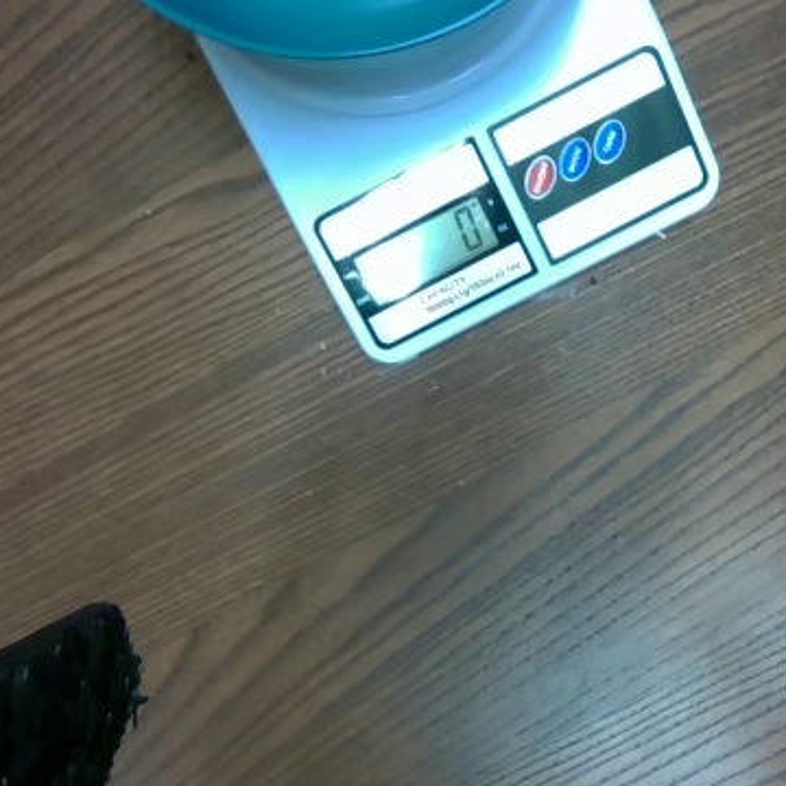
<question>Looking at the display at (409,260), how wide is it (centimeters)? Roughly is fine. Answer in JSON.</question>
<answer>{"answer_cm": 2}</answer>
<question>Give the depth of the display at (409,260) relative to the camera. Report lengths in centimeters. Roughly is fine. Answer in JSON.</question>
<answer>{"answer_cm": 27}</answer>
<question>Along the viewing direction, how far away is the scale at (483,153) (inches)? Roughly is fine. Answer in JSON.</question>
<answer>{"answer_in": 10}</answer>
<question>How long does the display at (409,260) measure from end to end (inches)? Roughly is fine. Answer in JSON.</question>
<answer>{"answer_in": 2}</answer>
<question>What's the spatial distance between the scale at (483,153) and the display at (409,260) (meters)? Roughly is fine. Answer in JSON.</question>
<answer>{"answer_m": 0.05}</answer>
